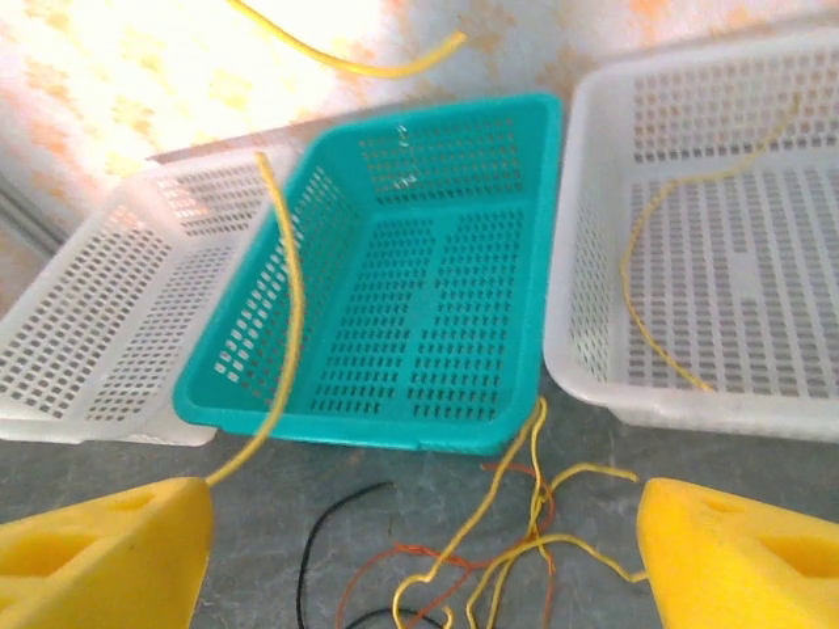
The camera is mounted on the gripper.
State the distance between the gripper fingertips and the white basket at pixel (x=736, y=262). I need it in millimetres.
413 millimetres, roughly.
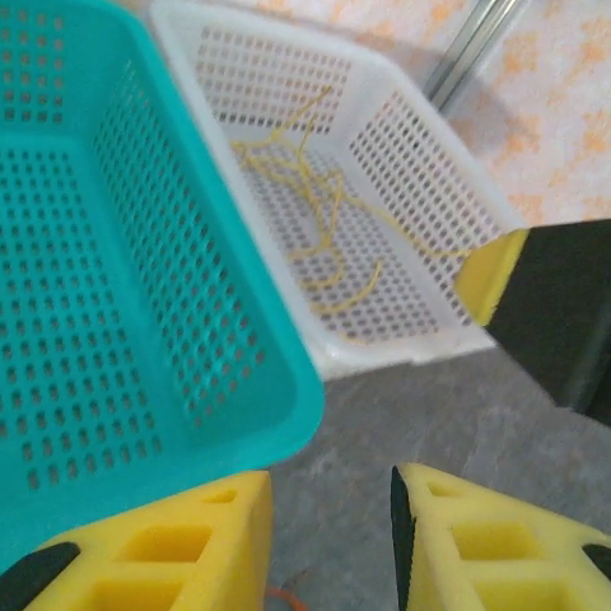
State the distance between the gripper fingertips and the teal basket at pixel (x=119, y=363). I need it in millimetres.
245 millimetres, roughly.
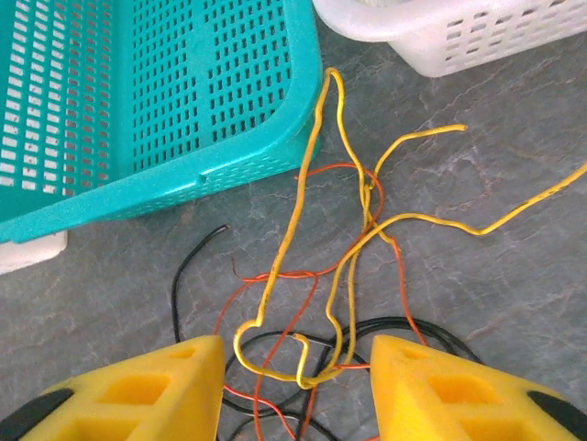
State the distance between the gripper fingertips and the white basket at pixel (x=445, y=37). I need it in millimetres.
155 millimetres, roughly.
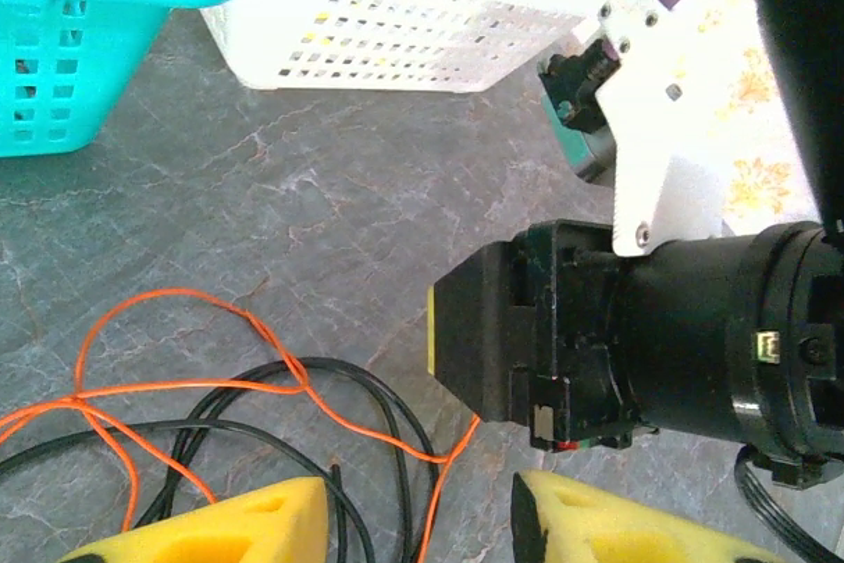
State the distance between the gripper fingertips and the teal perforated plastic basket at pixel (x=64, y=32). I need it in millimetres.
161 millimetres, roughly.
